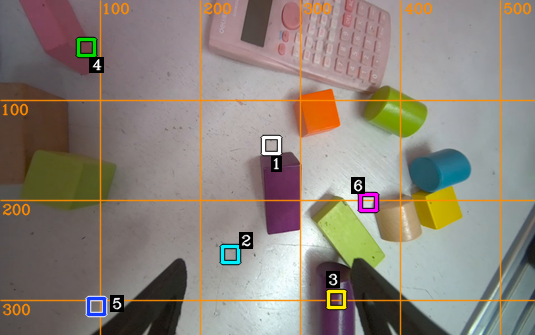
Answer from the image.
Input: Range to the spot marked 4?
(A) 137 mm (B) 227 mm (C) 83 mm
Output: (A) 137 mm
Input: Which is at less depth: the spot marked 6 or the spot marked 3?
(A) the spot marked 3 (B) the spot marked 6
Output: (A) the spot marked 3
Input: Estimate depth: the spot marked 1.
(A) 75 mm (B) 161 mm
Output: (B) 161 mm
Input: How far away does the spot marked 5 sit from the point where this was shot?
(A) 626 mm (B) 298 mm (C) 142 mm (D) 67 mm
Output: (C) 142 mm
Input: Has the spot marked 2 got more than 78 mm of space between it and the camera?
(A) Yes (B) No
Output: (A) Yes
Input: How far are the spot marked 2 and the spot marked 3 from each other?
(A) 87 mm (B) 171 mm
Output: (A) 87 mm
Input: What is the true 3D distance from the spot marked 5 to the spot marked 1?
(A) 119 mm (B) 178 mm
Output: (B) 178 mm
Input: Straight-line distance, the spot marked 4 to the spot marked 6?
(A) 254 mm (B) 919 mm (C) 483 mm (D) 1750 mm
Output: (A) 254 mm
